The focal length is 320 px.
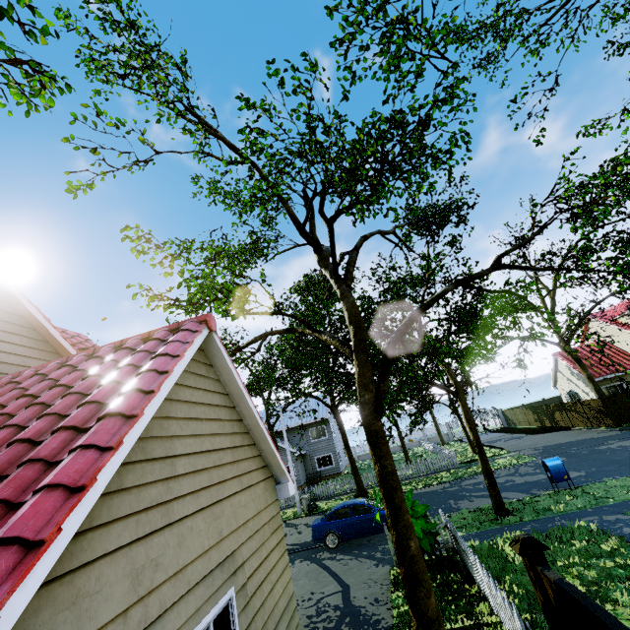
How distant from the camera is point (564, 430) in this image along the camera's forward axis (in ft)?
92.2

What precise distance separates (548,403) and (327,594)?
45.8 meters

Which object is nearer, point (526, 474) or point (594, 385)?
point (526, 474)

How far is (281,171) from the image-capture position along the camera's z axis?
269 inches

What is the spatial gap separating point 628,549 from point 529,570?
751 centimetres

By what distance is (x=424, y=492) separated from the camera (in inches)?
750

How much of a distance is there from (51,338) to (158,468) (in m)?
6.79

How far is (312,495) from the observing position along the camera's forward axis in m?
25.2

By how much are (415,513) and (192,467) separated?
7174 millimetres

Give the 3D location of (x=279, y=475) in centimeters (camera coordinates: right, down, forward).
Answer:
(-86, 384, 751)

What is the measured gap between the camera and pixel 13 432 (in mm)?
3764

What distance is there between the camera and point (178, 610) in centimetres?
349

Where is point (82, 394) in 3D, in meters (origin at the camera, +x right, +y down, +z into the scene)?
(-3.09, 1.05, 4.19)

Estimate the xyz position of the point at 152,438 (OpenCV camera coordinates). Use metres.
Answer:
(-2.02, 1.53, 3.90)

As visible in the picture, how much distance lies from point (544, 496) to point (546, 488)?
5.46 ft

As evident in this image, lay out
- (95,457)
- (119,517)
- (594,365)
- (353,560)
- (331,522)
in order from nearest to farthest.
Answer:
(95,457) → (119,517) → (353,560) → (331,522) → (594,365)

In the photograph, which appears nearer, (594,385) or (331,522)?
(331,522)

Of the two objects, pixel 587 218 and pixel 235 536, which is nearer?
pixel 235 536

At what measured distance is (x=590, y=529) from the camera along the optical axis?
369 inches

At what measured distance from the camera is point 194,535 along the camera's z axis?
4.12 meters

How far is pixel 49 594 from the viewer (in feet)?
7.75

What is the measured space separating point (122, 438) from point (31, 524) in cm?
88

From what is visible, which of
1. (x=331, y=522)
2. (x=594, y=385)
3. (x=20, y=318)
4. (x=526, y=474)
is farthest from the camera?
(x=594, y=385)
